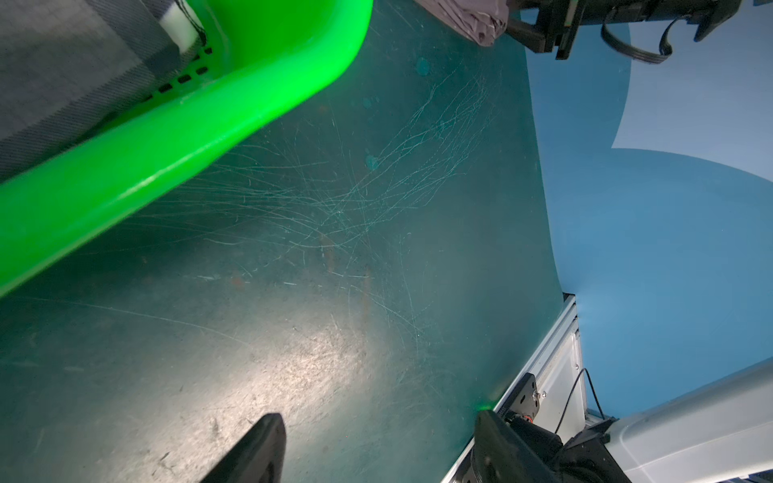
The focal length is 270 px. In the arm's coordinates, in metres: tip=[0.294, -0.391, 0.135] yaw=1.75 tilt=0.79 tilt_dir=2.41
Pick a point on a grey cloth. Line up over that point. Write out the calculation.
Grey cloth: pixel (63, 75)
Where the gripper would land: (278, 323)
Gap right in the image ≈ -0.092 m
Gap up in the image ≈ 0.116 m
Image right, in the arm's axes = (cos(yaw), sin(yaw)) = (cos(1.75), sin(1.75)) = (-0.178, 0.984)
Image up, in the arm's axes = (-sin(yaw), cos(yaw)) = (-0.984, -0.178)
Move = gap right × image right + gap up × image up = -0.092 × (-0.178, 0.984) + 0.116 × (-0.984, -0.178) = (-0.098, -0.111) m
New position = tip + move = (0.294, -0.391) + (-0.098, -0.111) = (0.196, -0.502) m
Distance to move = √((-0.098)² + (-0.111)²) = 0.148 m
Lined up before the move (within 0.02 m)? 0.148 ≥ 0.02, so no
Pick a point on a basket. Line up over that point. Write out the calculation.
Basket: pixel (167, 138)
Where the gripper would land: (278, 323)
Gap right in the image ≈ -0.059 m
Gap up in the image ≈ 0.081 m
Image right, in the arm's axes = (cos(yaw), sin(yaw)) = (cos(1.75), sin(1.75)) = (-0.178, 0.984)
Image up, in the arm's axes = (-sin(yaw), cos(yaw)) = (-0.984, -0.178)
Move = gap right × image right + gap up × image up = -0.059 × (-0.178, 0.984) + 0.081 × (-0.984, -0.178) = (-0.069, -0.072) m
New position = tip + move = (0.294, -0.391) + (-0.069, -0.072) = (0.225, -0.463) m
Distance to move = √((-0.069)² + (-0.072)²) = 0.100 m
Lined up before the move (within 0.02 m)? 0.100 ≥ 0.02, so no
